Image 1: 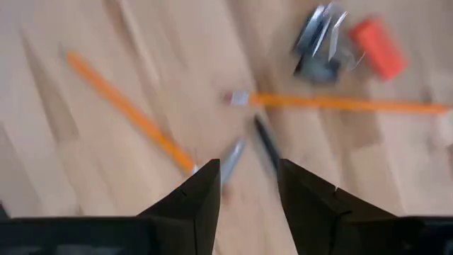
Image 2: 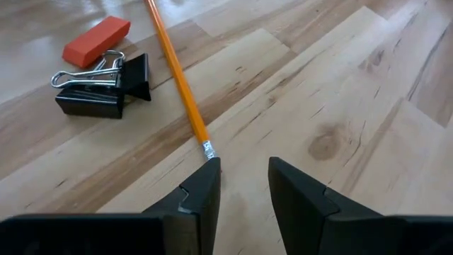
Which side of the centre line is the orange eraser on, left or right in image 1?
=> right
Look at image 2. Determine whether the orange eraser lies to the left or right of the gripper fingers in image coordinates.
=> left
